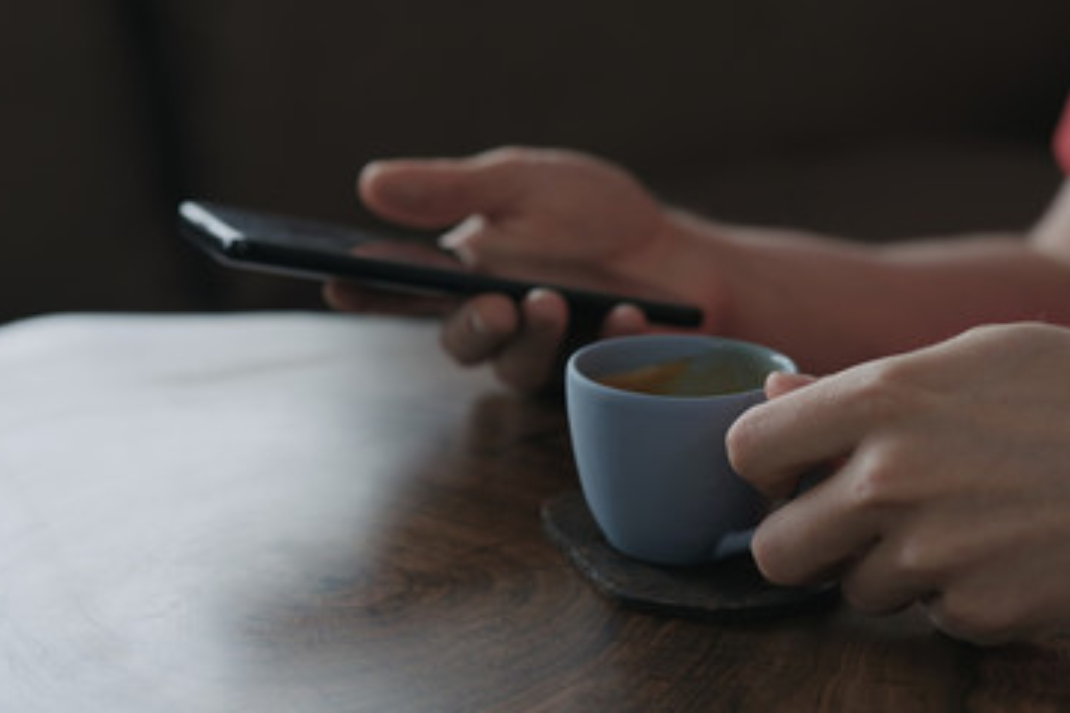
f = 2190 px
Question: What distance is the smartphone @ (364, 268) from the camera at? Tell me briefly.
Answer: It's 0.691 m away.

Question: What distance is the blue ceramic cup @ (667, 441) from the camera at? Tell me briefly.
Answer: It's 0.571 m away.

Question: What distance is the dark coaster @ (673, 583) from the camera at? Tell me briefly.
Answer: It's 0.581 m away.

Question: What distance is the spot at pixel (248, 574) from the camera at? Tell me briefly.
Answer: It's 0.591 m away.

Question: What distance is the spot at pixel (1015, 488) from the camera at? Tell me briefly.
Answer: It's 0.541 m away.

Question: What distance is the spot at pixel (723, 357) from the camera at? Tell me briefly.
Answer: It's 0.614 m away.

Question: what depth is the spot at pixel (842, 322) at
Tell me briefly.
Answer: Estimated at 0.889 m.

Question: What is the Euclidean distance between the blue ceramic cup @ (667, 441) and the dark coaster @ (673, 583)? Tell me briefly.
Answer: About 0.039 m apart.

